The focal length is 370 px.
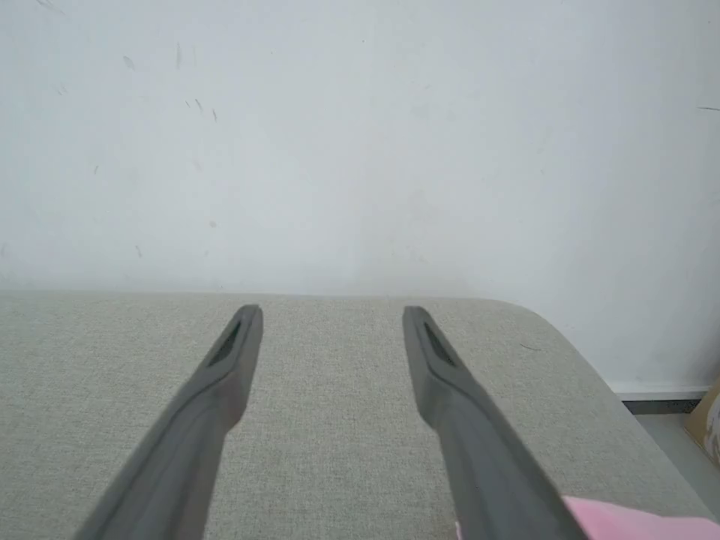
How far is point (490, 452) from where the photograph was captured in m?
0.064

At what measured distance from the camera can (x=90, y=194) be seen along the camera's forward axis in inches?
20.61

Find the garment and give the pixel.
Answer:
(636,520)

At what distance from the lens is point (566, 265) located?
592mm

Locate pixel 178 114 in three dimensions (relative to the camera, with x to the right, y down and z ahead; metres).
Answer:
(-0.238, -0.205, 0.485)

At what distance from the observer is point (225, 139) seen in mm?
500

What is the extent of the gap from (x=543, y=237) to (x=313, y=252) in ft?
1.141

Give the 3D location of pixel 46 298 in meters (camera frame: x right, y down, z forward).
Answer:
(-0.381, 0.034, 0.420)

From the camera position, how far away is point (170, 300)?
42.6cm

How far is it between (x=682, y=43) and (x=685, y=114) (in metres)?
0.087

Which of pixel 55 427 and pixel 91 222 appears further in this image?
pixel 91 222

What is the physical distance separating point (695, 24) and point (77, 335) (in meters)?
0.788

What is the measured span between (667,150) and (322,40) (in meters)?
0.484

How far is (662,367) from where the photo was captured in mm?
690

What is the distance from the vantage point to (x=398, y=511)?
0.219 metres

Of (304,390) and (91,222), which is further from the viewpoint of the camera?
(91,222)

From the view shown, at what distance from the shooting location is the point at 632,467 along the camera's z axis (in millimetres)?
270

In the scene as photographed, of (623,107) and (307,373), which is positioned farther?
(623,107)
